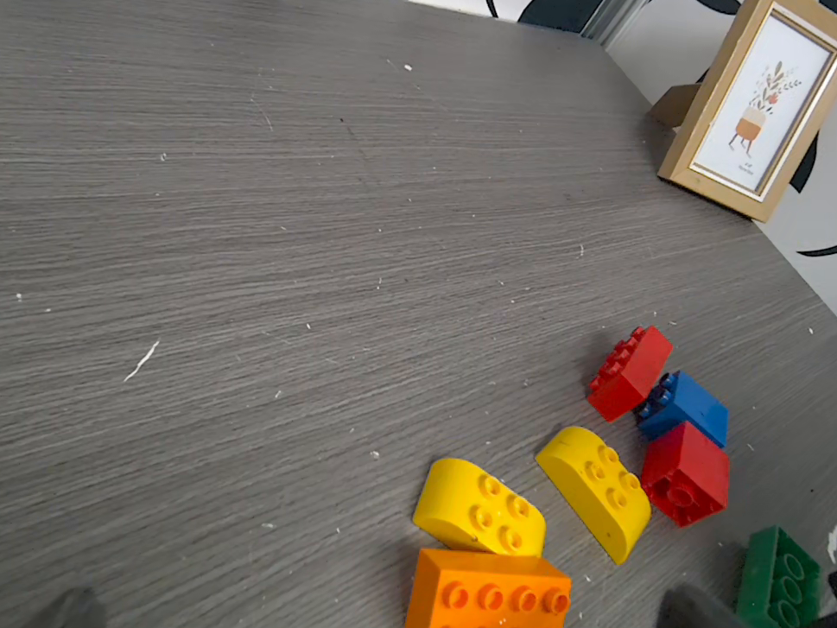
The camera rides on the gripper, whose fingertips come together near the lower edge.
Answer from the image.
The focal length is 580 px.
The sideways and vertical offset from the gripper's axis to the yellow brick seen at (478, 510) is 48 millimeters to the right and 106 millimeters down.
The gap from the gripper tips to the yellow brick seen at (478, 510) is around 171 millimeters.
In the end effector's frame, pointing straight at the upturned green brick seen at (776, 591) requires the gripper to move down.
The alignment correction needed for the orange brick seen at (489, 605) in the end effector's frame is 46 millimeters to the right and 114 millimeters down.
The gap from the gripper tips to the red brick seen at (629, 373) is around 290 millimeters.
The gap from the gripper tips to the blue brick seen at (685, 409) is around 314 millimeters.
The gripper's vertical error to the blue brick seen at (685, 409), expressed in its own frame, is 125 millimeters down.
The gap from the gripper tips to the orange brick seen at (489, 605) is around 151 millimeters.
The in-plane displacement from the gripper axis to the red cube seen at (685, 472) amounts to 171 millimeters to the right and 134 millimeters down.
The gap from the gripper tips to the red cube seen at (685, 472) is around 281 millimeters.
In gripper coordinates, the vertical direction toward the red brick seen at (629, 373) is down.
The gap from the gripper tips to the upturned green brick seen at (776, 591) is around 322 millimeters.
